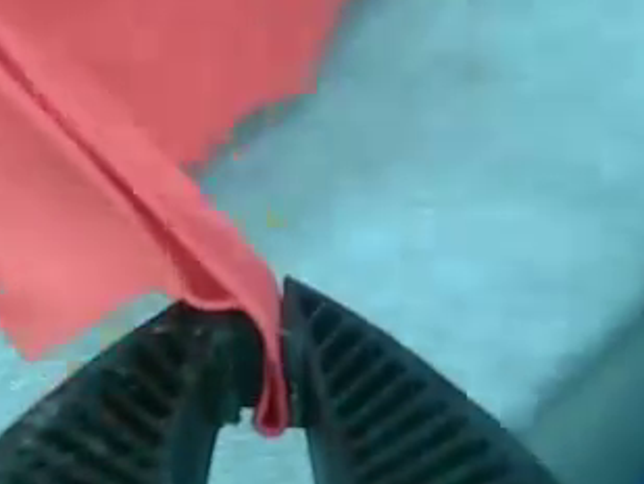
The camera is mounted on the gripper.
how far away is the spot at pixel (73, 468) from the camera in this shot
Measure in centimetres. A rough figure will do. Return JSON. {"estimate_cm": 10}
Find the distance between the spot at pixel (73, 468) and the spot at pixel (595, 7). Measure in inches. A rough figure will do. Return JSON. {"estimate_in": 6}
